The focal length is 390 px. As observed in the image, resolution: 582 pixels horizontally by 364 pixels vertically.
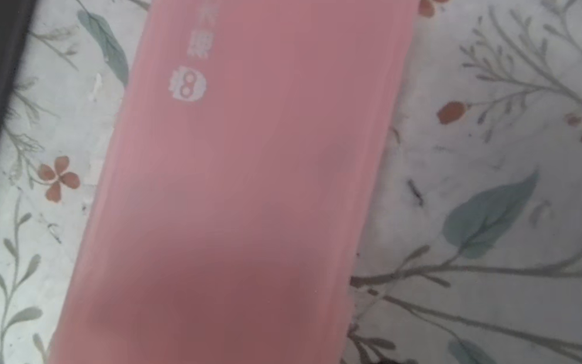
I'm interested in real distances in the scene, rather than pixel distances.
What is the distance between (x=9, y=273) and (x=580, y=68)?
0.637ft

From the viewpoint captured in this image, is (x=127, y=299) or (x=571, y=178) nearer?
(x=127, y=299)

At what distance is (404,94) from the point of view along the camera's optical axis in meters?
0.140

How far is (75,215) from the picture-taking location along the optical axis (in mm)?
124

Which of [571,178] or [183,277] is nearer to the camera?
[183,277]

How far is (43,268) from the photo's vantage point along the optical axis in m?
0.122

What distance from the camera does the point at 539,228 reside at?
14.2 centimetres

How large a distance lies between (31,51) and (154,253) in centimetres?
8.6

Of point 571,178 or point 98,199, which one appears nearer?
point 98,199

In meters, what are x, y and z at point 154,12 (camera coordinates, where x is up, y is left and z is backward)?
(0.052, 0.044, -0.120)

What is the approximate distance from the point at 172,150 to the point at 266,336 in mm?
57

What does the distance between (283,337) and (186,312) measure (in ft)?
0.094

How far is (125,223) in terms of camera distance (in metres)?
0.112

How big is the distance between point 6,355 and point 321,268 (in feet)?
0.363

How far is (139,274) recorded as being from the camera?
0.366 feet

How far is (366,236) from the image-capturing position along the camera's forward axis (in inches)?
5.35

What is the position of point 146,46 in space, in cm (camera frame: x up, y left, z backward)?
(4.1, 4.6, -11.9)

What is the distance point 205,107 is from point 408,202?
0.069m

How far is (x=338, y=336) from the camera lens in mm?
133

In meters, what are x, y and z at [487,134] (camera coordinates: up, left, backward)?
(0.014, -0.057, -0.142)

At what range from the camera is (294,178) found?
0.120 m
